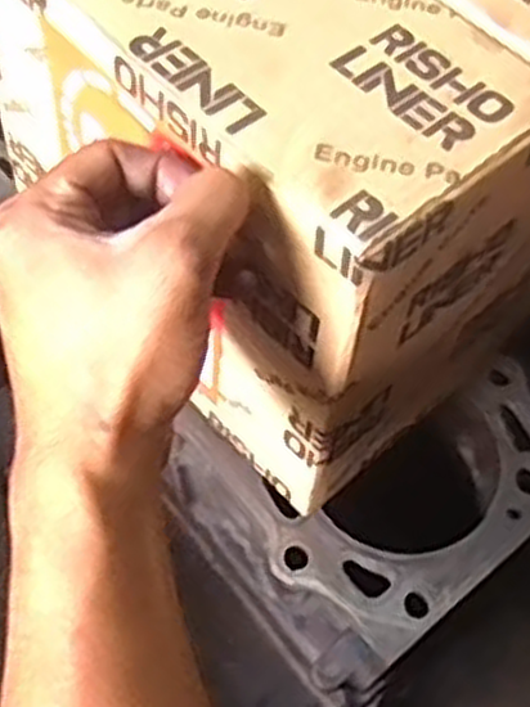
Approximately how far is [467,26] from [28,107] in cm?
20.0

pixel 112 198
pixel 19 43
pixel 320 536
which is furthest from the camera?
pixel 320 536

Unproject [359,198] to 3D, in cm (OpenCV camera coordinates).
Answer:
(3.0, -5.0, 30.8)

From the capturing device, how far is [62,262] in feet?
0.98

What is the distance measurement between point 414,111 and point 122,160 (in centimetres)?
10.3

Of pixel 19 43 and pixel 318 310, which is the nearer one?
pixel 318 310

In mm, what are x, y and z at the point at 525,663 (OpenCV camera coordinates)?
(184, 217, 704)

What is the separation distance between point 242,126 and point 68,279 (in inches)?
3.13

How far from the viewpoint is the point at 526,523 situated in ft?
1.58

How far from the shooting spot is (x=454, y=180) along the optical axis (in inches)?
12.38

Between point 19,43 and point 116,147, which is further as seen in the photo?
point 19,43

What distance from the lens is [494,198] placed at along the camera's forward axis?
34.3cm

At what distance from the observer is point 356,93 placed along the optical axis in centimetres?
33.5

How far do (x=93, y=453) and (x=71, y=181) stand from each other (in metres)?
0.09

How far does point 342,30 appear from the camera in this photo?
35.4cm

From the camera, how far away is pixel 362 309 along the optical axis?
0.33 meters

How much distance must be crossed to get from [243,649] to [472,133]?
0.40 meters

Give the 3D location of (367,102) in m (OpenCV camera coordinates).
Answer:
(0.036, -0.088, 0.333)

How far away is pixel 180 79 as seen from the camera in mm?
334

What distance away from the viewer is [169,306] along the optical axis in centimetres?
28.7

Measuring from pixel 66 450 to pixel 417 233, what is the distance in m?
0.13

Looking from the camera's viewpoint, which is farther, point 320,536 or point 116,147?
point 320,536

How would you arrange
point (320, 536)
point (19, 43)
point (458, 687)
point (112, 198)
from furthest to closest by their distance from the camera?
point (458, 687) > point (320, 536) > point (19, 43) > point (112, 198)
